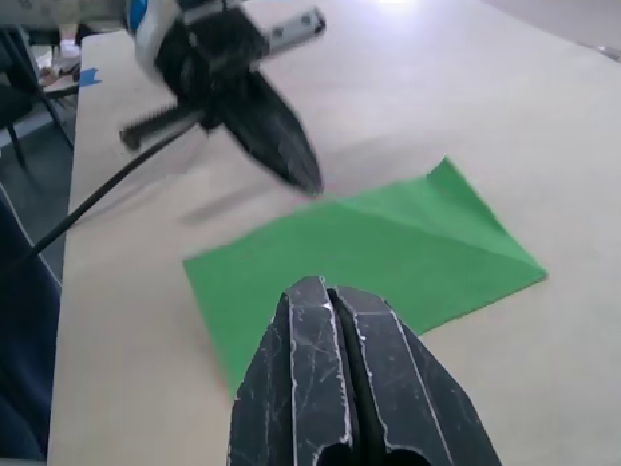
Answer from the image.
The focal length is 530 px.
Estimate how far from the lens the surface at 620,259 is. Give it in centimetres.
24.0 centimetres
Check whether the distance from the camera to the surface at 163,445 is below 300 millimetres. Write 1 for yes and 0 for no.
1
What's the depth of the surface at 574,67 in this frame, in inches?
15.5 inches
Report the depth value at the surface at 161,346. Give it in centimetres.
24.2 centimetres
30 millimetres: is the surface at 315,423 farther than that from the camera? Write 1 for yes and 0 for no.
1
